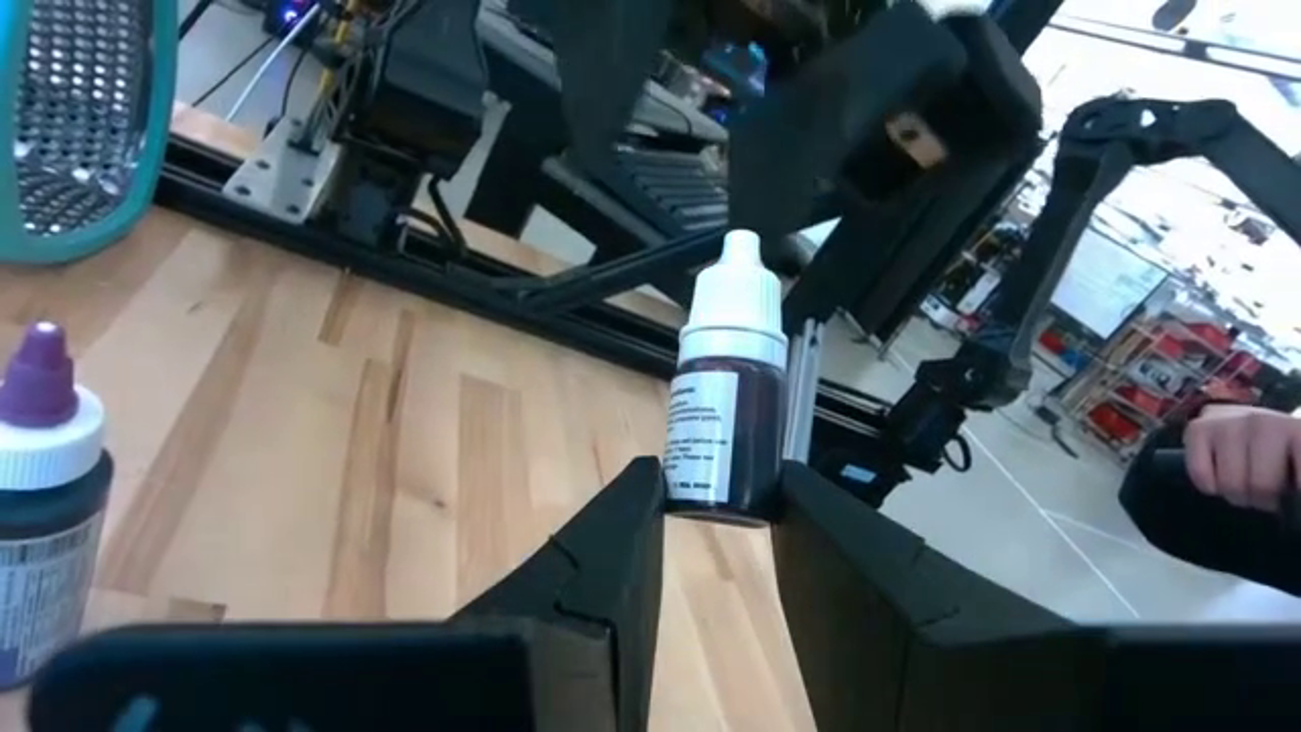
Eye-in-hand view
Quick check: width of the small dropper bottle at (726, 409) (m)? About 0.017 metres across.
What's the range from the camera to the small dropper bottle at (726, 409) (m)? Around 0.098 metres.
